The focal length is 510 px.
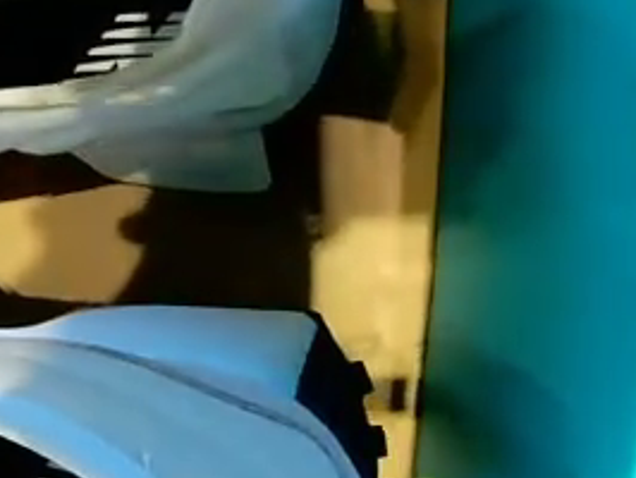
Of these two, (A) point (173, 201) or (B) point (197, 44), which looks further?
(A) point (173, 201)

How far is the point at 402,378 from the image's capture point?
8.23 inches

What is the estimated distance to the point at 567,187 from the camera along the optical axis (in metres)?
0.117

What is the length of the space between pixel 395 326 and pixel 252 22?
143mm

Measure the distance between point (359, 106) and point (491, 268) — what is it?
95 millimetres

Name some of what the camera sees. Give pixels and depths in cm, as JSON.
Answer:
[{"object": "box", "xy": [575, 182], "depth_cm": 11.4}]

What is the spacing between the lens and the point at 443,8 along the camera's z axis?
0.219 metres

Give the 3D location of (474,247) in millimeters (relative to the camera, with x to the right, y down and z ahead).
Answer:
(55, 3, 173)

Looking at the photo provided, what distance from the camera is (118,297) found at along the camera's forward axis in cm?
19.9

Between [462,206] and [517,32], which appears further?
[462,206]

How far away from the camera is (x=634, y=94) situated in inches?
3.59

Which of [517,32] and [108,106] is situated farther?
[517,32]

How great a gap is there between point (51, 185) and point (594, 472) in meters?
0.220

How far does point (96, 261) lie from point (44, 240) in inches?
1.08

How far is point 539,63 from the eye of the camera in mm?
134

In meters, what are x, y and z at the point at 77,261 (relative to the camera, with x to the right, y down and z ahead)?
(-0.102, 0.007, 0.198)

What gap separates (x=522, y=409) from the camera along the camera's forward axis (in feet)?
0.416

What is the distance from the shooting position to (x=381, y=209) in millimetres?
212
